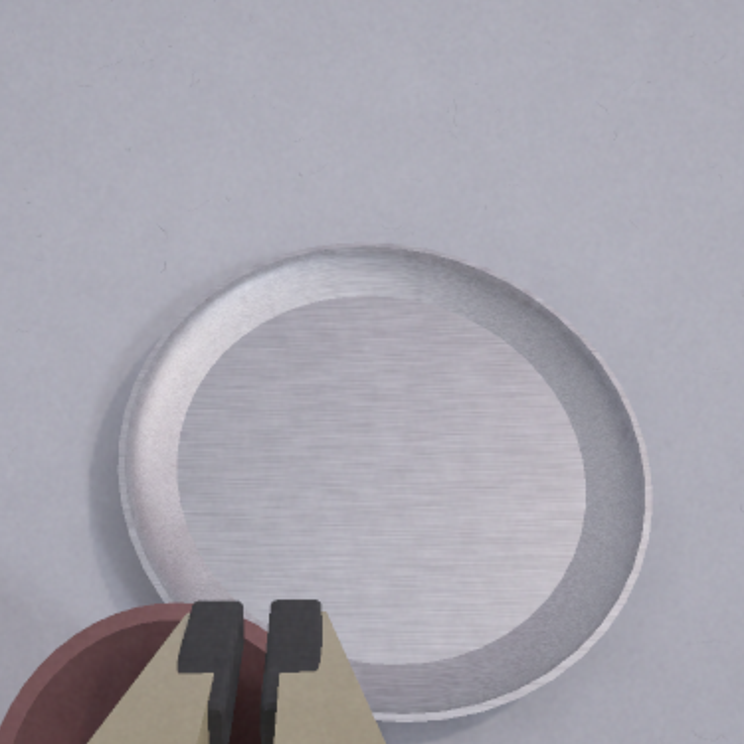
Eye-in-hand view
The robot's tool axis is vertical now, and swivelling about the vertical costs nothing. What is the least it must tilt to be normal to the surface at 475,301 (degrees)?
23
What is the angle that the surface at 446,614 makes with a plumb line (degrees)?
90
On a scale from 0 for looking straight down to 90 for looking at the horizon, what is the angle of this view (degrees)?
33
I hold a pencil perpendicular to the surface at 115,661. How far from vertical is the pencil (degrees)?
86
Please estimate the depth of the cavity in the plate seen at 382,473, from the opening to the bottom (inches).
0.3
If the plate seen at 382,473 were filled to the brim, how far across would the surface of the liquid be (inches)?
5.6
